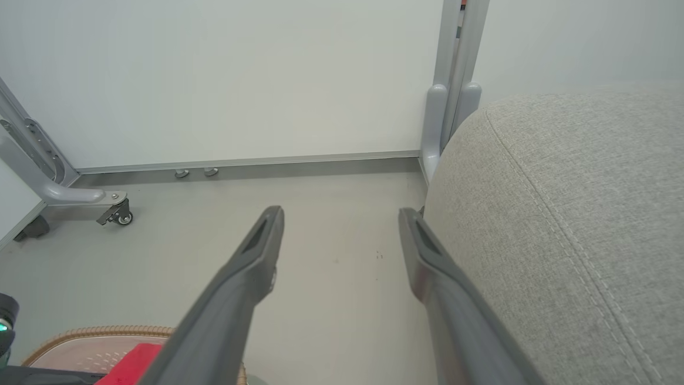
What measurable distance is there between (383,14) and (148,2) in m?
0.402

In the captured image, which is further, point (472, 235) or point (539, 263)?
point (472, 235)

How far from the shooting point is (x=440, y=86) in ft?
1.817

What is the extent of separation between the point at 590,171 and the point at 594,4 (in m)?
0.460

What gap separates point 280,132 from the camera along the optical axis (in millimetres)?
633

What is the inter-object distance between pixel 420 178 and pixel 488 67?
266 millimetres

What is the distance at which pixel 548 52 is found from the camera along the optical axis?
0.510 meters

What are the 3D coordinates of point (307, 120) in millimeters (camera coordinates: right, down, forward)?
(-72, -153, 613)

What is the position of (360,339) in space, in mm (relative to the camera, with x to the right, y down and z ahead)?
(28, 220, 431)

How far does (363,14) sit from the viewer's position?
482mm

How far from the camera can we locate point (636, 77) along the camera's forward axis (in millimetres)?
529

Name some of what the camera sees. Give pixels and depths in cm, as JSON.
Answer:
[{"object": "seat", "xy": [572, 216], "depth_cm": 18.4}]

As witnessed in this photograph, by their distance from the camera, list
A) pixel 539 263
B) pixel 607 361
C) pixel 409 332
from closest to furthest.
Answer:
pixel 607 361
pixel 539 263
pixel 409 332

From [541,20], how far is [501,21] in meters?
0.066

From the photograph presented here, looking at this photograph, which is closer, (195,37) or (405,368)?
(405,368)

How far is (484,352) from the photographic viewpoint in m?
0.059

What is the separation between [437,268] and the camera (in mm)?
81

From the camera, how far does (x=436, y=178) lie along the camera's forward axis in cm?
36.7
